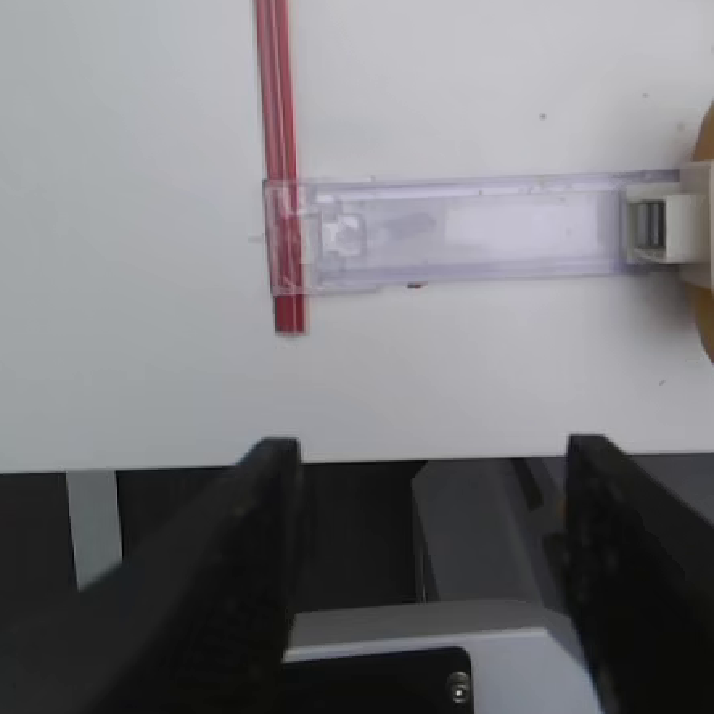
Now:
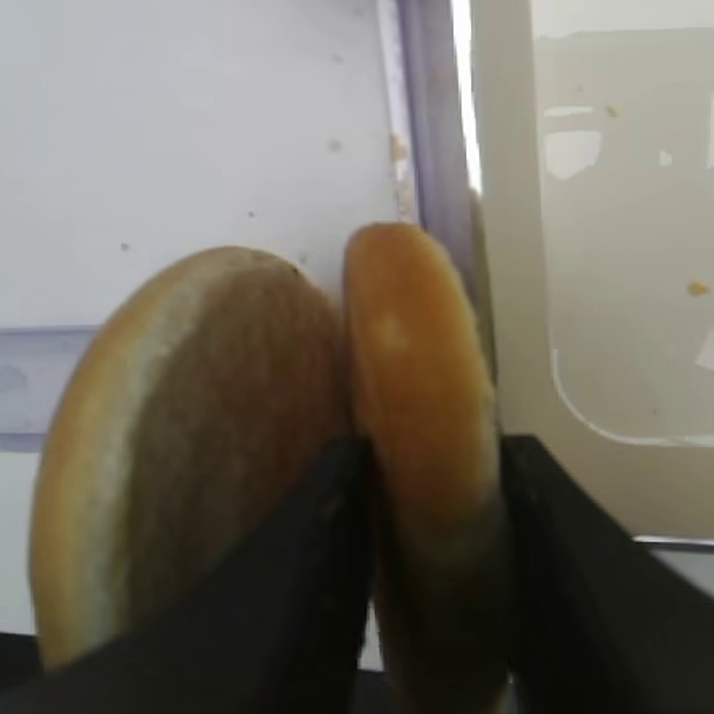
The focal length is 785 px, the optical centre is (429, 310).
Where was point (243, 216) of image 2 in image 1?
[641, 95]
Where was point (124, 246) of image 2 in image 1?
[544, 116]
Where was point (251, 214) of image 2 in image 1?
[648, 94]
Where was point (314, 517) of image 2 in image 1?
on the gripper
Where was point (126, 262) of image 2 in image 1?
[543, 128]
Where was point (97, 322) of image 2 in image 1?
[509, 175]
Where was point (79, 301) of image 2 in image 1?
[498, 158]
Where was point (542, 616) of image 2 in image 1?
on the gripper
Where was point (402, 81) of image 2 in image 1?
out of view
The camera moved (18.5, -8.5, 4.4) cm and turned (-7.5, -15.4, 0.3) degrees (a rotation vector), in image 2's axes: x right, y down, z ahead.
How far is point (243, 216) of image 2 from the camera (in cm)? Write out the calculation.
In image 1: (641, 95)
Lens distortion: small
Corrected for the turn = (641, 95) rotated by (7.5, 15.4, -0.3) degrees = (909, -58)
Parallax in x = 909 - 243 = 666 px
Pixels from centre = 909 - 429 = 480 px
Depth = (focal length * move right - pixels from centre * move ahead) / parallax = (785 * 18.5 - 480 * 4.4) / 666 = (14522.5 - 2112) / 666 = 12410.5 / 666 = 18.6 cm
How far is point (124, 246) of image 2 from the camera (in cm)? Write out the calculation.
In image 1: (544, 116)
Lens distortion: small
Corrected for the turn = (544, 116) rotated by (7.5, 15.4, -0.3) degrees = (784, -21)
Parallax in x = 784 - 124 = 660 px
Pixels from centre = 784 - 429 = 355 px
Depth = (focal length * move right - pixels from centre * move ahead) / parallax = (785 * 18.5 - 355 * 4.4) / 660 = (14522.5 - 1562) / 660 = 12960.5 / 660 = 19.6 cm
